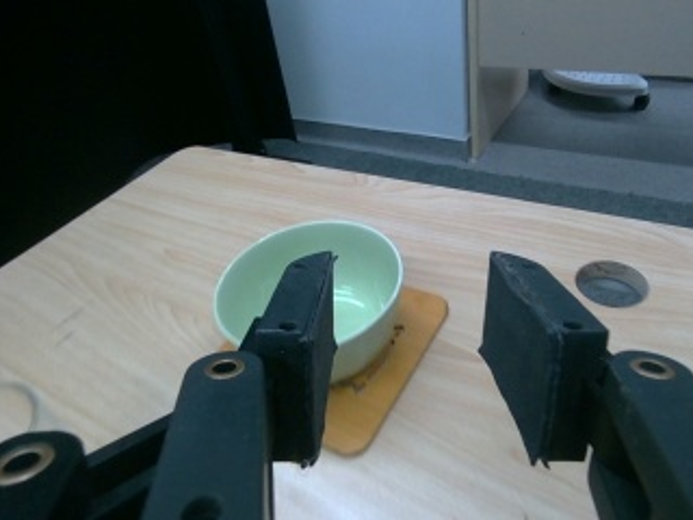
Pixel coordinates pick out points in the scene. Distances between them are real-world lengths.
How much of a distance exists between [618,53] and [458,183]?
56.4 cm

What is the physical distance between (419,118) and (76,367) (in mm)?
1469

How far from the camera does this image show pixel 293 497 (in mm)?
266

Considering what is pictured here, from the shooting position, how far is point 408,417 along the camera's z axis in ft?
0.950

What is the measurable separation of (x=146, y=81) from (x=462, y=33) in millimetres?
983

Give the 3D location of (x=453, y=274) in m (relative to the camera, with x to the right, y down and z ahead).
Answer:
(0.087, 0.011, 0.377)

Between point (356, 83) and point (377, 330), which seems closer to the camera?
point (377, 330)

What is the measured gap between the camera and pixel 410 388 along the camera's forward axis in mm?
304

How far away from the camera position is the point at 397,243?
1.371 feet

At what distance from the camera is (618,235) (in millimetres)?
375

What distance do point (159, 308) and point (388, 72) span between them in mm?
1392

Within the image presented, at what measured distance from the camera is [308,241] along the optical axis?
34.9 cm

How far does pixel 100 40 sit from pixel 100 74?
3.66 inches

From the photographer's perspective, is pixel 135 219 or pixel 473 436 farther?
pixel 135 219

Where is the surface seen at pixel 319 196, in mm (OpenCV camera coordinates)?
(-28, -68, 501)

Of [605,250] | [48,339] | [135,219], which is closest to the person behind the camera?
[605,250]

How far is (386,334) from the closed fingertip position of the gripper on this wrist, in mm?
182

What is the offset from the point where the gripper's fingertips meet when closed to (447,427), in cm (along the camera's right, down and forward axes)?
(4.6, 9.4, 16.7)

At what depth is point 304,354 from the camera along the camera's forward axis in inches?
2.91

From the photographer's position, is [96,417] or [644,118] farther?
[644,118]

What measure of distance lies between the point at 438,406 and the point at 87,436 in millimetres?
235

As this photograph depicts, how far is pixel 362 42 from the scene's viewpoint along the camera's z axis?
1.562 meters

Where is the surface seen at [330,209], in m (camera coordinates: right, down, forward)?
(-0.016, -0.052, 0.479)

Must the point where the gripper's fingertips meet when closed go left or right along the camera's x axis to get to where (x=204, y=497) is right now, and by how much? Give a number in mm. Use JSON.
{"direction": "left", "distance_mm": 29}

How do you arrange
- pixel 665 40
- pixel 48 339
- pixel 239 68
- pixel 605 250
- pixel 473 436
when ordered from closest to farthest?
pixel 473 436 < pixel 605 250 < pixel 48 339 < pixel 665 40 < pixel 239 68

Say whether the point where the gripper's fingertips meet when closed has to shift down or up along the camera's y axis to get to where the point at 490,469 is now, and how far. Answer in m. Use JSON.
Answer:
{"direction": "down", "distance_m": 0.110}

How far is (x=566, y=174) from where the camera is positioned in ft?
4.749
